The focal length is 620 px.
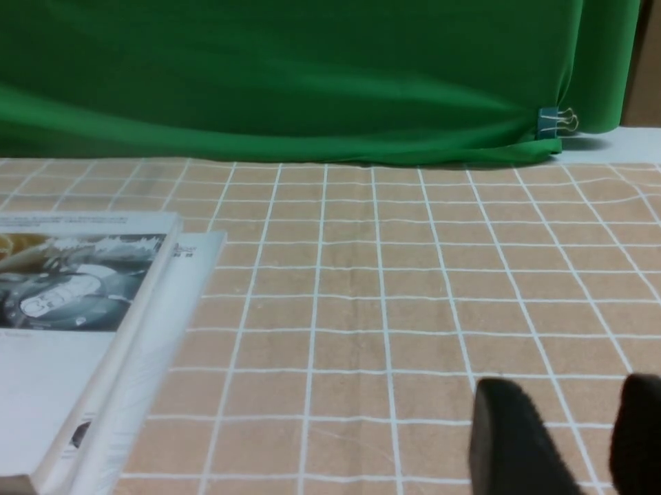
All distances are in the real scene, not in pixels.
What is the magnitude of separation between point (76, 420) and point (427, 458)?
166 mm

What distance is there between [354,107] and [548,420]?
15.22 inches

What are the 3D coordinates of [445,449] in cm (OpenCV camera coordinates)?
(5.3, 9.5, 28.9)

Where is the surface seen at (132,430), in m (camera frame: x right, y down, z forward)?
(-0.096, 0.090, 0.306)

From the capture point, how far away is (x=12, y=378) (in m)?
0.321

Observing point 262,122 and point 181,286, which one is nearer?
point 181,286

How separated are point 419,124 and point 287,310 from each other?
0.302m

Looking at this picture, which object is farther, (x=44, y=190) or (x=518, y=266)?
(x=44, y=190)

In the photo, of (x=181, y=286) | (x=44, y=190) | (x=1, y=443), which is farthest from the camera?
(x=44, y=190)

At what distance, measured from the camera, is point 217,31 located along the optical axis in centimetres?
57.8

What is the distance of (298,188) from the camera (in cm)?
54.6

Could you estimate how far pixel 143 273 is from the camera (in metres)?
0.405

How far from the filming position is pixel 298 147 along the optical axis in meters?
0.616

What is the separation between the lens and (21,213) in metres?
0.483

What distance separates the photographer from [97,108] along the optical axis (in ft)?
2.043

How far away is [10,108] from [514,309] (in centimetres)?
50.7

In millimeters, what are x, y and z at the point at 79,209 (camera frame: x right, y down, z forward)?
(-205, -31, 518)

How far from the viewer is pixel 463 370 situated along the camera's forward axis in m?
0.337

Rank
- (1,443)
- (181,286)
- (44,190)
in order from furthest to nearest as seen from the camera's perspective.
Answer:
(44,190)
(181,286)
(1,443)

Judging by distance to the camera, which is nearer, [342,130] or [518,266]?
[518,266]

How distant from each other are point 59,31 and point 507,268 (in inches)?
17.85

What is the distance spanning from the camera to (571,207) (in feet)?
1.657

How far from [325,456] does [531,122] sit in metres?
0.445
